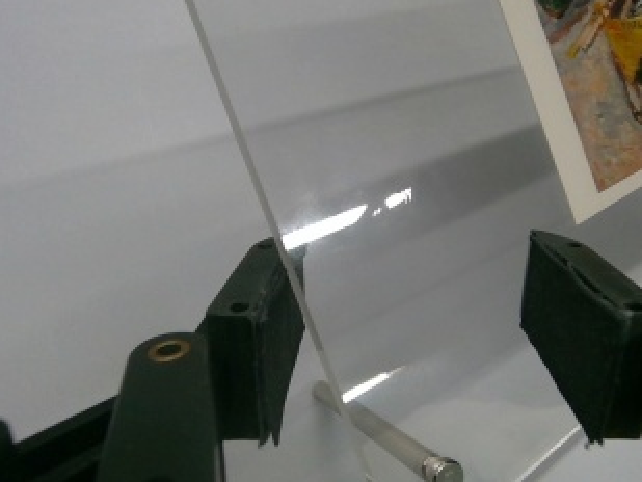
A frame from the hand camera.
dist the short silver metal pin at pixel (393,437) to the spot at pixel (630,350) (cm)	8.9
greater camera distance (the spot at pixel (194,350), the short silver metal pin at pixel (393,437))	short silver metal pin at pixel (393,437)
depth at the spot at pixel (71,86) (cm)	22.9
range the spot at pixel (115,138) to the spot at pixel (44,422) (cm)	12.3
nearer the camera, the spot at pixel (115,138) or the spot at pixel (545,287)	spot at pixel (545,287)
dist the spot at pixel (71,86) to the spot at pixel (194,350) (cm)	20.8
